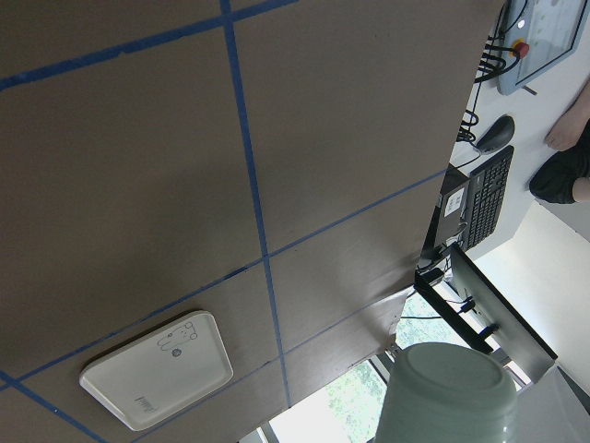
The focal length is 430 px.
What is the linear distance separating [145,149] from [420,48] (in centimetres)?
38.0

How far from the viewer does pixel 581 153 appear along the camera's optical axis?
4.329 ft

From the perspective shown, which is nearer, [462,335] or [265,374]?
[265,374]

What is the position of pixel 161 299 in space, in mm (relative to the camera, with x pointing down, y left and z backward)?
(114, 200, -642)

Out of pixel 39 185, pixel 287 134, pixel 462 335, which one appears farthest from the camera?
pixel 462 335

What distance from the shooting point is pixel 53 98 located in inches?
14.80

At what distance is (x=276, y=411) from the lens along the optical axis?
50.05 inches

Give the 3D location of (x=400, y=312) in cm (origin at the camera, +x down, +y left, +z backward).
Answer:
(26.1, -30.9, -125.6)

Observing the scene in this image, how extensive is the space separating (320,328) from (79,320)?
0.580m

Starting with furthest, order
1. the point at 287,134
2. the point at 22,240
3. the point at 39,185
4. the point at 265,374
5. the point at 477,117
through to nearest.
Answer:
the point at 265,374
the point at 477,117
the point at 287,134
the point at 22,240
the point at 39,185

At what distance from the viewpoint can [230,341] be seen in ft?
2.758

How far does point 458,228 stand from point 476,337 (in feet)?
0.983

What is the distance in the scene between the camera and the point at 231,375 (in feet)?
3.041

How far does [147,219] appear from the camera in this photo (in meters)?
0.524

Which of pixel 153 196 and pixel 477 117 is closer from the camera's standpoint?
pixel 153 196

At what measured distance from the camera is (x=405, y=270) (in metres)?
1.065

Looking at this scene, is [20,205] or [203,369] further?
[203,369]

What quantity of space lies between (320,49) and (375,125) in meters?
0.176

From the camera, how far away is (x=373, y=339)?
129.2cm

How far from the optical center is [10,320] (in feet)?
1.701

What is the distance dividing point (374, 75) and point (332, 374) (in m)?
0.998

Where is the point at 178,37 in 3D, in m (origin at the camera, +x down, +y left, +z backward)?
(-0.172, 0.108, -0.397)

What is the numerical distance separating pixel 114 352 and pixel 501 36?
865 millimetres
